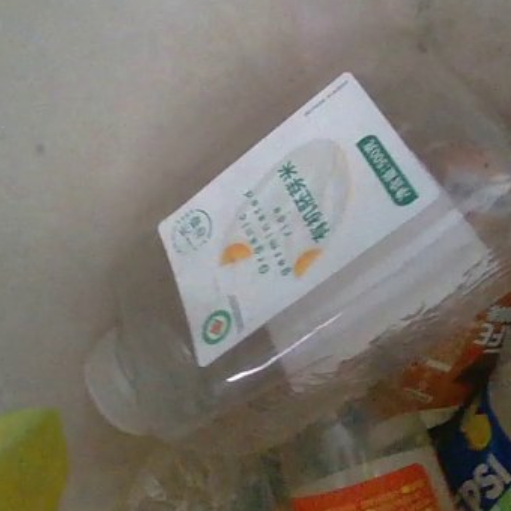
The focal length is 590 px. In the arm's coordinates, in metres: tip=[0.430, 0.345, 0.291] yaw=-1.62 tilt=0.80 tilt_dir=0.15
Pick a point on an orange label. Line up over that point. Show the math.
Orange label: pixel (397, 504)
Spot straight below the gripper: (366, 419)
Offset right in the picture ≈ 0.010 m
Offset up in the picture ≈ -0.027 m
Picture right, in the arm's axes = (cos(yaw), sin(yaw)) = (cos(-1.62), sin(-1.62)) = (-0.049, -0.999)
Picture up, in the arm's axes = (-sin(yaw), cos(yaw)) = (0.999, -0.049)
Move = offset right · picture right + offset up · picture up = 0.010 · (-0.049, -0.999) + (-0.027) · (0.999, -0.049) = (-0.027, -0.009) m
Target = tip + move = (0.430, 0.345) + (-0.027, -0.009) = (0.403, 0.336) m
Length of the move = √((-0.027)² + (-0.009)²) = 0.028 m
Lined up to begin with (within 0.02 m)? 0.028 ≥ 0.02, so no
